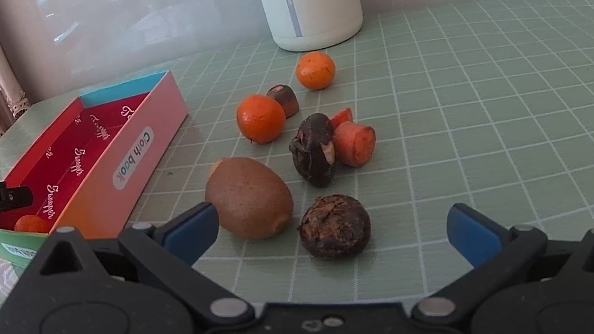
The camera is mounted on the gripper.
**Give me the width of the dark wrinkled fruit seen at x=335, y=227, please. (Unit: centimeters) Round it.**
4 cm

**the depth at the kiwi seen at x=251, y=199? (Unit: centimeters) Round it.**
20 cm

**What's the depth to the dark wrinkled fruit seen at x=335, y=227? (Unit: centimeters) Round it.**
19 cm

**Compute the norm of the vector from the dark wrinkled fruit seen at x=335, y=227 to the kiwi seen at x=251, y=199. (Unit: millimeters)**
52 mm

